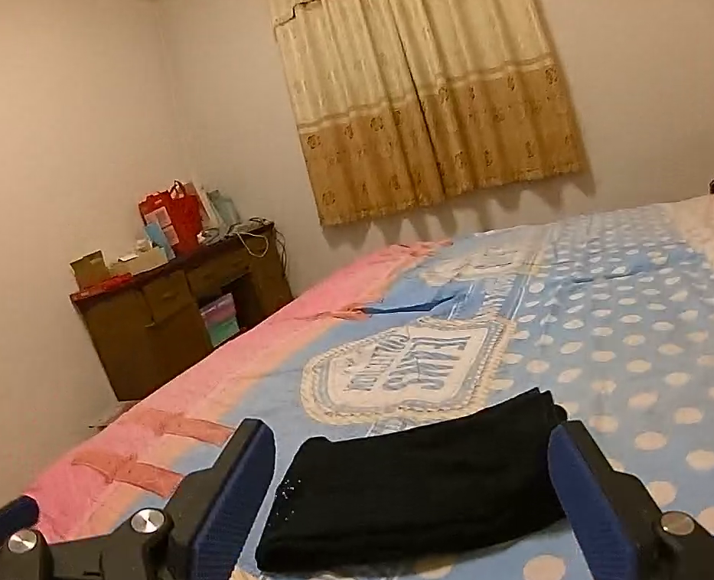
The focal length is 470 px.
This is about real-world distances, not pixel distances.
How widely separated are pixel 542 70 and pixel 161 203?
2177 millimetres

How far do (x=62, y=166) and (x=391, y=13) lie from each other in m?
1.959

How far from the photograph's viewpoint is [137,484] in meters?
0.557

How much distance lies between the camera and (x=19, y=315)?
6.113 feet

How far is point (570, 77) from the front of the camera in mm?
1971

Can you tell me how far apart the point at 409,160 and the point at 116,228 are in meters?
1.705

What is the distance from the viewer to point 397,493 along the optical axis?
38.3 centimetres

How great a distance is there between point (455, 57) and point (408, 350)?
1914mm

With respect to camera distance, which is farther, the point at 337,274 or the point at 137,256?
the point at 137,256

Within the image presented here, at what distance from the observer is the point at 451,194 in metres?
2.367

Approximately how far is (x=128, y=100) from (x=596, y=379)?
3.063 meters

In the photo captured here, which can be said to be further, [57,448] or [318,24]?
[318,24]

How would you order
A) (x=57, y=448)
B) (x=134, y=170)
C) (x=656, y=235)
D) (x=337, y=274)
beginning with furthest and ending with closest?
(x=134, y=170) → (x=57, y=448) → (x=337, y=274) → (x=656, y=235)

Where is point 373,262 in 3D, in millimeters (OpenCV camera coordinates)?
(56, -93, 1567)

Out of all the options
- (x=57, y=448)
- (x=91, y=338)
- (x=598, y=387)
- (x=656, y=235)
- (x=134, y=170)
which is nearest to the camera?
(x=598, y=387)

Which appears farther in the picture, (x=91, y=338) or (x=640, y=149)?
(x=91, y=338)

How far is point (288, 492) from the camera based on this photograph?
1.432 ft

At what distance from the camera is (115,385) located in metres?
2.228

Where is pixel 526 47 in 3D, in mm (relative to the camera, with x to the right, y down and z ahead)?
(795, -1201, 1976)

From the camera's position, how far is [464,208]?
2417 mm

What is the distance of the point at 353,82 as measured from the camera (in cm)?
238.6

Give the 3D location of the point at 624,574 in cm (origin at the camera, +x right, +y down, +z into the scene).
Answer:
(4.5, 5.0, 6.1)

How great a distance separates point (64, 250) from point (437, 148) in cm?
203.7
